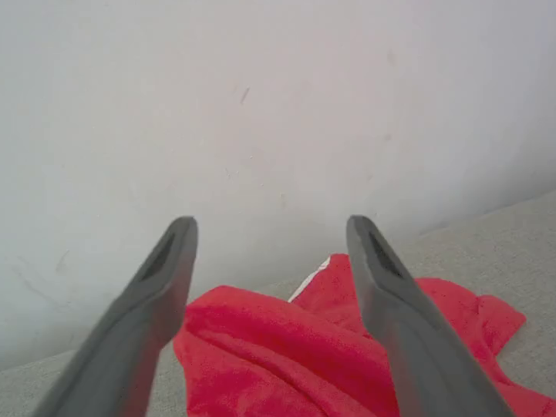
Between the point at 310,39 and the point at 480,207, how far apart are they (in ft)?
1.13

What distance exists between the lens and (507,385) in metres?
0.24

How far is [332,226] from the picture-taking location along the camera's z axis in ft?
1.46

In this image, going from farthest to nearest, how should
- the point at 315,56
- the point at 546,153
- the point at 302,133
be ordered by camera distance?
the point at 546,153 → the point at 302,133 → the point at 315,56

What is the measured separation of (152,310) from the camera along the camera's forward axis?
0.248 ft

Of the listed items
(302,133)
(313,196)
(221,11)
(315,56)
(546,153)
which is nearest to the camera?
(221,11)

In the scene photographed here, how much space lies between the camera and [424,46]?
13.08 inches

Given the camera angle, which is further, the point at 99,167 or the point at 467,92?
the point at 467,92

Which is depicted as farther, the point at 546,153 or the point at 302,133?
the point at 546,153

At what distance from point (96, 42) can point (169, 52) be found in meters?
0.05

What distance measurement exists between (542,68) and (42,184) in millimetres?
503

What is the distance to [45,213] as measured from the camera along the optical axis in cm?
33.7

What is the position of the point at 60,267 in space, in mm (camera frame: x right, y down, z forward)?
(-214, 58, 380)

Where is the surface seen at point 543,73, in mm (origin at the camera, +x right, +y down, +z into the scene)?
(287, -145, 388)

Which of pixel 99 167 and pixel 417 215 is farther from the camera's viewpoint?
pixel 417 215

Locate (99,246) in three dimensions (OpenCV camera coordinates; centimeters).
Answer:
(-17.4, 3.7, 37.6)

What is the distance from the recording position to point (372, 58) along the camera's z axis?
1.072 ft

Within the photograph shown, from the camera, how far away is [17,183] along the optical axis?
0.31 m

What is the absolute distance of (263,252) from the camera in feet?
1.45

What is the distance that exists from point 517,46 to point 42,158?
0.45m

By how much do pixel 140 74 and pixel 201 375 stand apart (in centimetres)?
21.8

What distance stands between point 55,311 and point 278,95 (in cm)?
32.6

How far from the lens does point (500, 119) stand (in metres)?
0.41
